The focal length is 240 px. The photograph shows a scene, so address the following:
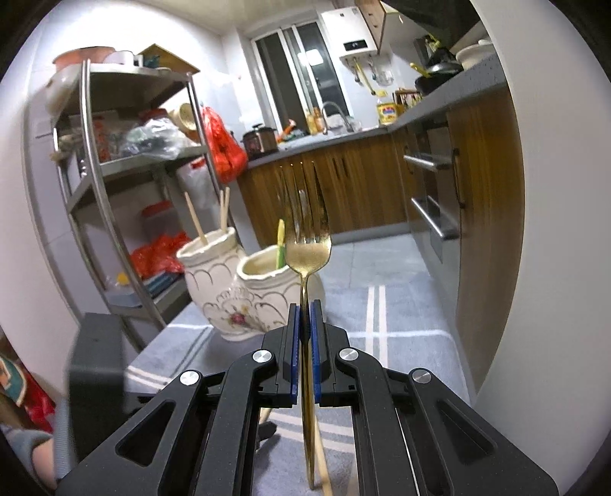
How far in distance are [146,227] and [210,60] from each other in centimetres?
169.7

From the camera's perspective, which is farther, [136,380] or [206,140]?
[206,140]

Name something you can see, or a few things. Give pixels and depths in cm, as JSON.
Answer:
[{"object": "slim gold fork", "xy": [307, 248], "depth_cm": 15.4}]

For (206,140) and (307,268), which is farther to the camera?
(206,140)

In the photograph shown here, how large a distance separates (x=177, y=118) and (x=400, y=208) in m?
1.601

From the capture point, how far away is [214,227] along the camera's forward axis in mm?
1428

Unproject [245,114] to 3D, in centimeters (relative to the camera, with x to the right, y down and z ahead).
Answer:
(-57.3, -130.1, 190.1)

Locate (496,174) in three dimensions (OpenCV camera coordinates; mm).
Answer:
(320, -131, 285)

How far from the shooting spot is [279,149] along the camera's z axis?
197.6cm

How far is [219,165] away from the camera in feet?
4.610

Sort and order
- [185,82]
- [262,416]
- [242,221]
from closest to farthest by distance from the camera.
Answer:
[262,416] → [185,82] → [242,221]

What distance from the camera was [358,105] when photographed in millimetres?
1781

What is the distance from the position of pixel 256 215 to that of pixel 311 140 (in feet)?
2.819

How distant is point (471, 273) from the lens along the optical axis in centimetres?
49.2

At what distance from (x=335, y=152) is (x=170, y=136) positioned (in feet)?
3.713

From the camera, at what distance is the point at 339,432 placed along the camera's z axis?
14.6 cm

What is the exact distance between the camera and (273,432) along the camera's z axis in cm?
14.9

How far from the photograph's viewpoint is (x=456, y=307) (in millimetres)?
652
